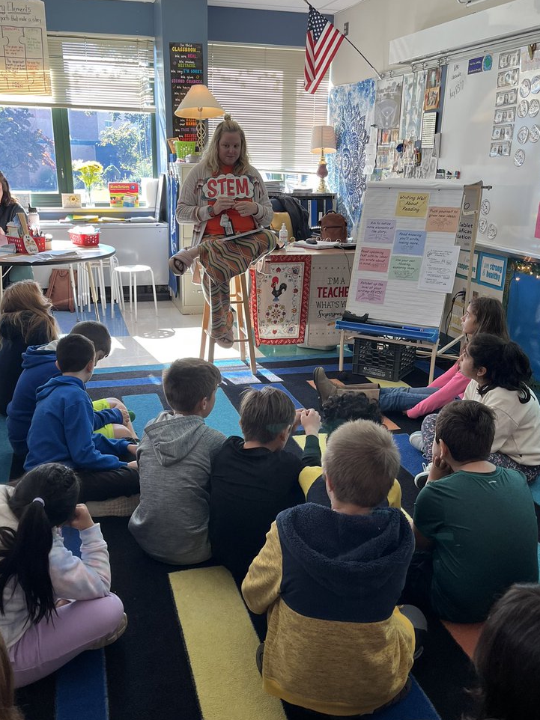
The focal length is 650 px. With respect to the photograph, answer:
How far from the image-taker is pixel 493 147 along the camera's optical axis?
175 inches

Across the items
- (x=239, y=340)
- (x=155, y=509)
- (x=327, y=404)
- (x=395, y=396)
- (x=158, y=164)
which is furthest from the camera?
(x=158, y=164)

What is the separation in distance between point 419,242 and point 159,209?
3286 mm

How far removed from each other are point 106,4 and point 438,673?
6.34 metres

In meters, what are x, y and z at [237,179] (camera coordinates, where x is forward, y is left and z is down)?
(3.91, 0.19, -1.07)

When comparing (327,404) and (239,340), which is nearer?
(327,404)

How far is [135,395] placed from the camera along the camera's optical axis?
398 cm

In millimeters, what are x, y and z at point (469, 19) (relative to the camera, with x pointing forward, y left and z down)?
(4470, -1337, -2279)

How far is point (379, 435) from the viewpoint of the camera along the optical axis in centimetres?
169

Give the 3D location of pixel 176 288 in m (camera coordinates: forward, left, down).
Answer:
(6.60, 0.95, -0.72)

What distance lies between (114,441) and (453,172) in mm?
3391

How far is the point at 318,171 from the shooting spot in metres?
6.78

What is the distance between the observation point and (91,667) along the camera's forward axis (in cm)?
185

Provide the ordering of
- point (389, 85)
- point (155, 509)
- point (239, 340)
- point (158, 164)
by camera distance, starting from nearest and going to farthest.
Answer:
point (155, 509), point (239, 340), point (389, 85), point (158, 164)

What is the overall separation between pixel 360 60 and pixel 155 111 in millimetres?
2066

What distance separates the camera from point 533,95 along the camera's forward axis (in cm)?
405

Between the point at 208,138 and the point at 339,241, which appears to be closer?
the point at 339,241

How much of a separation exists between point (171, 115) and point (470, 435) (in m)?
5.06

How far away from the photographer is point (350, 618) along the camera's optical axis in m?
1.48

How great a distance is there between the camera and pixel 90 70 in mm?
6356

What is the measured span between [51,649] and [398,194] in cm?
365

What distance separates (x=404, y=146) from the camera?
18.1 ft
